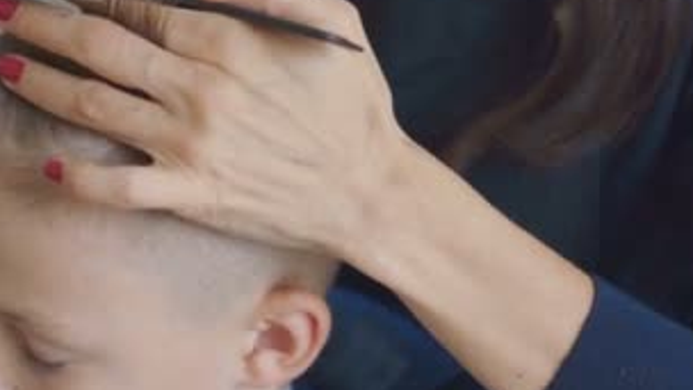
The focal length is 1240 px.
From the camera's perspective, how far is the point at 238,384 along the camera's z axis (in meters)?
0.76

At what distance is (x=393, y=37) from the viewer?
90 cm

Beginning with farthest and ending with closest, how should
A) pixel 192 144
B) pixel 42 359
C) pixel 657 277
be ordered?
pixel 657 277
pixel 42 359
pixel 192 144

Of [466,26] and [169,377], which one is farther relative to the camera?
[466,26]

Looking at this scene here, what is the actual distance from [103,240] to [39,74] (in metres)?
0.11

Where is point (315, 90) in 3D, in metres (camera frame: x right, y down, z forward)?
(-0.01, -0.05, 0.55)

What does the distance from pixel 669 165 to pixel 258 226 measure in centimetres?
37

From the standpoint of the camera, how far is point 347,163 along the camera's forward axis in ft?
1.86

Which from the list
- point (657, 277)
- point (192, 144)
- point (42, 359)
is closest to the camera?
point (192, 144)

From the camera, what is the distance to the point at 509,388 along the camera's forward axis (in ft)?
2.10

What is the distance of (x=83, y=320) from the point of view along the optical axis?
2.24ft

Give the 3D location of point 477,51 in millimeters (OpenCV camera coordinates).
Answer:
(91, -100, 876)

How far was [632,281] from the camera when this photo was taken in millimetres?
878

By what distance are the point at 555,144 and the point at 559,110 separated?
0.02 m

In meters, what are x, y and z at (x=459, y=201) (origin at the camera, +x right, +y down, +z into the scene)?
(0.05, 0.00, 0.60)

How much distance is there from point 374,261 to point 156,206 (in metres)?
0.11

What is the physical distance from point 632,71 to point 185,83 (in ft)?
1.19

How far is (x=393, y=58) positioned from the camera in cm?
89

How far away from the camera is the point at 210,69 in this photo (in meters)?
0.55

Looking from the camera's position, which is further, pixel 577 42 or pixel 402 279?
pixel 577 42

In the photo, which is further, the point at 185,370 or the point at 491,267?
the point at 185,370

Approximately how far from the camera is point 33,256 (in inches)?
26.7

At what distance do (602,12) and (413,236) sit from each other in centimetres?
27
